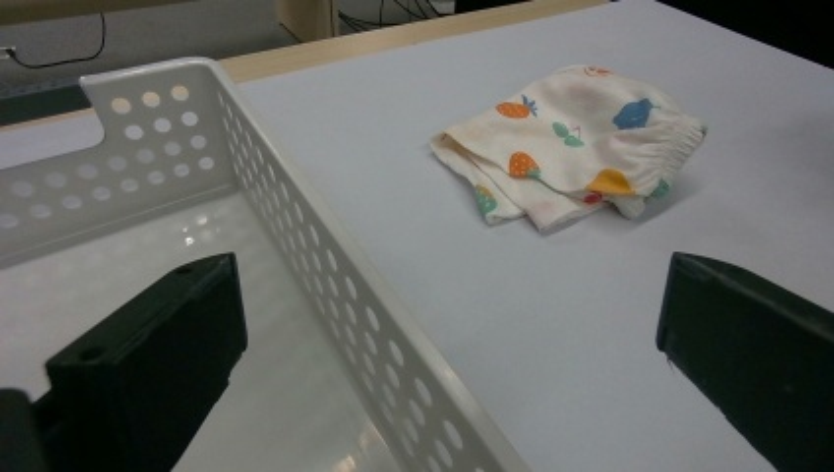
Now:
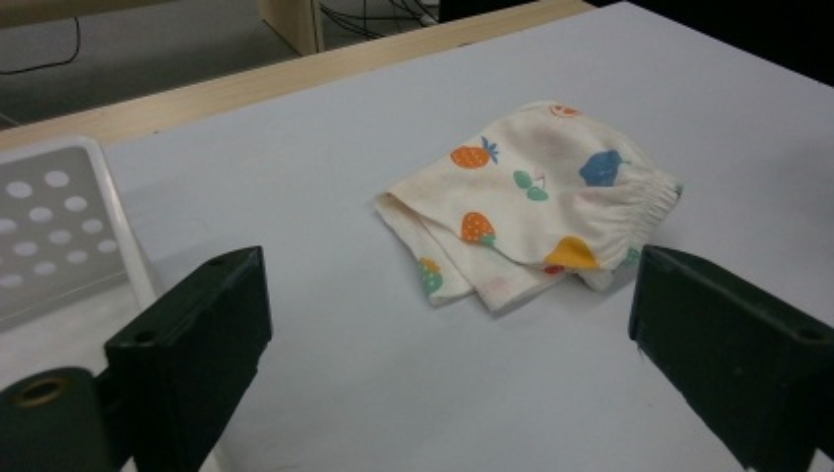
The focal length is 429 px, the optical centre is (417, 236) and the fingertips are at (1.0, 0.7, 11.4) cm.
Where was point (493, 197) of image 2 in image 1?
[535, 142]
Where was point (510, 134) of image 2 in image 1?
[547, 93]
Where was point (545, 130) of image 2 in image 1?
[581, 87]
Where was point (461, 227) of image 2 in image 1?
[508, 164]
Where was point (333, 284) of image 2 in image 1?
[399, 205]
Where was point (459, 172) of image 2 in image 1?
[504, 120]
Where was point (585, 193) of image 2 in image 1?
[619, 135]
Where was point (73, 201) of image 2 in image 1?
[187, 116]
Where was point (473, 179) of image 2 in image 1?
[516, 127]
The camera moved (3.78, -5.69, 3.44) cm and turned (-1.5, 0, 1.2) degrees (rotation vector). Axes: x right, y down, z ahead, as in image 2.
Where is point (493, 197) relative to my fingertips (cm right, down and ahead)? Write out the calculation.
Match in image 1: (535, 142)
Lens distortion: small
With the camera's turn undone = (535, 142) rotated by (1.5, 0, -1.2) degrees = (534, 128)
Parallax in y = 128 - 197 = -69 px
Pixels from centre = 128 - 236 = -108 px
Depth = (focal length × move down - pixels from centre × move ahead) / parallax = (429 × (-5.69) - (-108) × 3.44) / (-69) = (-2441.01 - (-371.52)) / (-69) = -2069.49 / (-69) = 30.0 cm
Right of the camera = (x - centre x) × depth / focal length = (493 - 417) × 30.0 / 429 = 5.3 cm
Down from the camera = (y - centre y) × depth / focal length = (197 - 236) × 30.0 / 429 = -2.7 cm
Offset = (right, down, depth) - fingertips = (5.3, -2.7, 30.0) - (1.0, 0.7, 11.4) = (4.3, -3.4, 18.6) cm
Between the fingers? no
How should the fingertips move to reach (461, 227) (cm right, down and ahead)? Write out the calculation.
Match in image 1: (508, 164)
Lens distortion: small
With the camera's turn undone = (508, 164) rotated by (1.5, 0, -1.2) degrees = (507, 150)
Parallax in y = 150 - 227 = -77 px
Pixels from centre = 150 - 236 = -86 px
Depth = (focal length × move down - pixels from centre × move ahead) / parallax = (429 × (-5.69) - (-86) × 3.44) / (-77) = (-2441.01 - (-295.84)) / (-77) = -2145.17 / (-77) = 27.9 cm
Right of the camera = (x - centre x) × depth / focal length = (461 - 417) × 27.9 / 429 = 2.9 cm
Down from the camera = (y - centre y) × depth / focal length = (227 - 236) × 27.9 / 429 = -0.6 cm
Offset = (right, down, depth) - fingertips = (2.9, -0.6, 27.9) - (1.0, 0.7, 11.4) = (1.9, -1.3, 16.5) cm
Between the fingers? no
